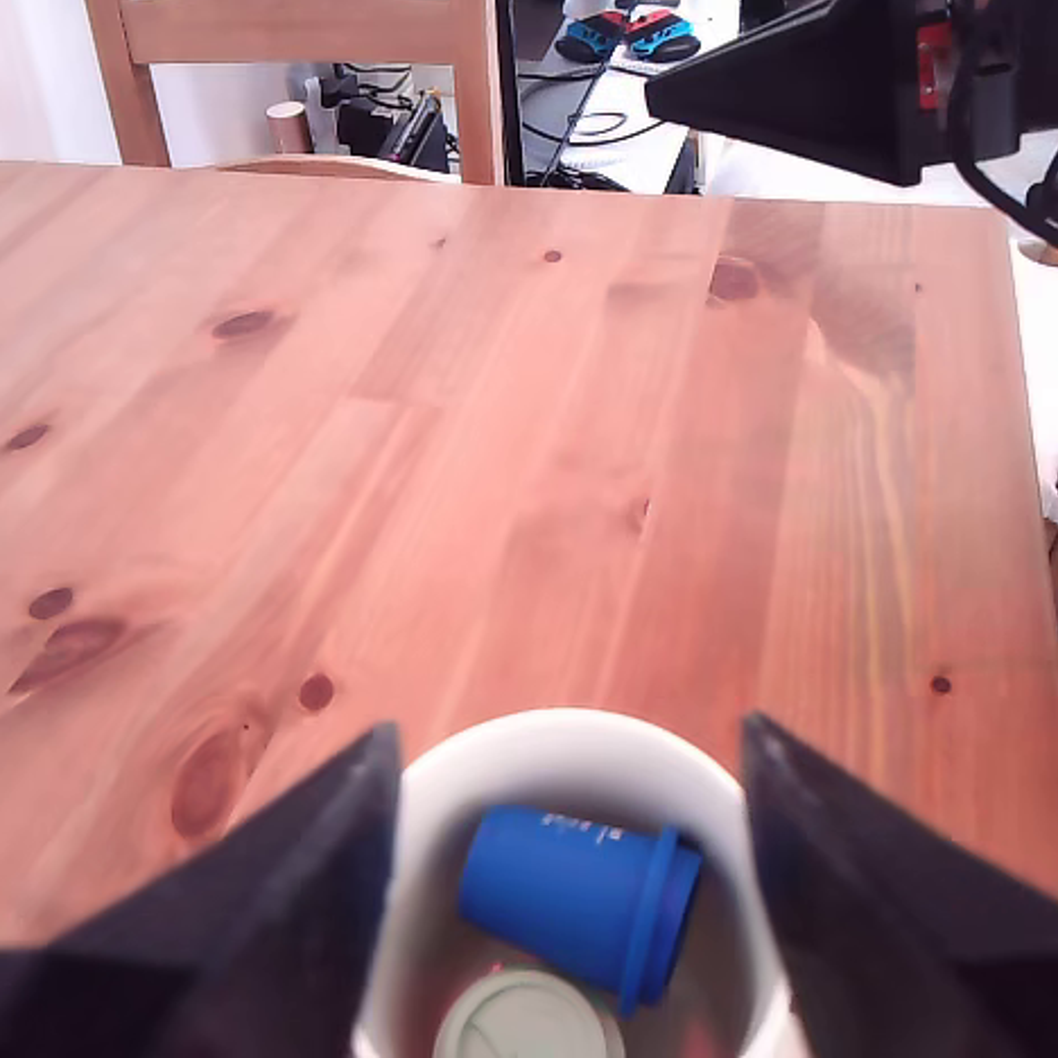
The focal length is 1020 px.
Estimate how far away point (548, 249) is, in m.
0.512
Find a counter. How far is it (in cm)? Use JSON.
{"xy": [475, 426], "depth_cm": 41.2}
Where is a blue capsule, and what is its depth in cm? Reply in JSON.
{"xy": [575, 889], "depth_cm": 19.3}
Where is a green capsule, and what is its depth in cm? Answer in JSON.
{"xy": [518, 1025], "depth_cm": 19.2}
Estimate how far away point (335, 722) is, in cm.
31.0
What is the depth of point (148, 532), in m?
0.380
